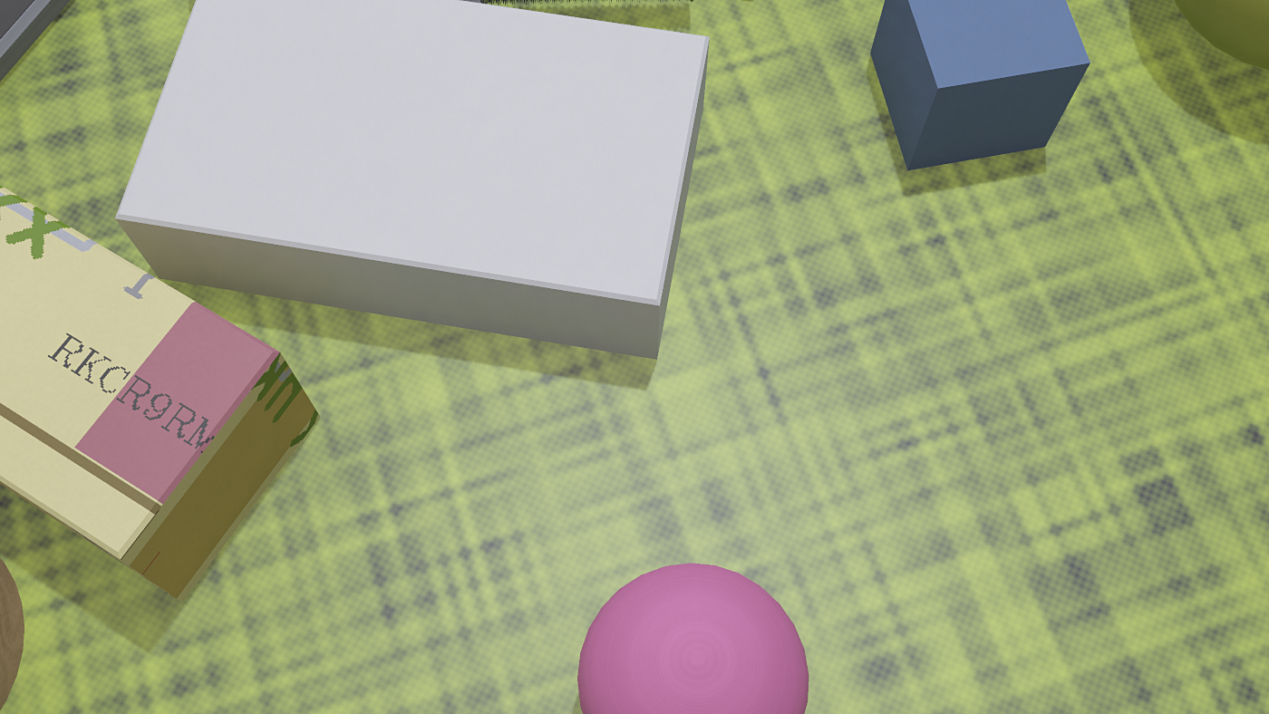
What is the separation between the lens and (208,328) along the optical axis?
24.7 centimetres

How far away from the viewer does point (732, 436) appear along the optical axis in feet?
0.909

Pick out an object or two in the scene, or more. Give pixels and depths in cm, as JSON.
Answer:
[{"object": "box", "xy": [426, 164], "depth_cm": 26.9}]

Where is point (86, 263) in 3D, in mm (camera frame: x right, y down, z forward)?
(-103, -18, 252)

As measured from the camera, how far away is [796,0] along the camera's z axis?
320 mm

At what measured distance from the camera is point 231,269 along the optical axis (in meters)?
0.278

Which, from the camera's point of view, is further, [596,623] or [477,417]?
[477,417]

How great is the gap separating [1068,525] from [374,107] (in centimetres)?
16.5

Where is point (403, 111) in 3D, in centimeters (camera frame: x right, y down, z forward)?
(-4.7, -5.0, 27.4)

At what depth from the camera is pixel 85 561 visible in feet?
0.874

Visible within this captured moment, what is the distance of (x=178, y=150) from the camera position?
270mm

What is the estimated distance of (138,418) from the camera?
0.788 feet

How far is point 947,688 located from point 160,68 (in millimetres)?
222

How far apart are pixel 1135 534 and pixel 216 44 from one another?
8.44 inches

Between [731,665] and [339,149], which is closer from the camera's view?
[731,665]

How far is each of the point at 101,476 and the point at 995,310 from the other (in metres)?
0.183

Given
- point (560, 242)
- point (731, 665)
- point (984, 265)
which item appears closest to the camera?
point (731, 665)

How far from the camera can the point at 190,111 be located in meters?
0.274
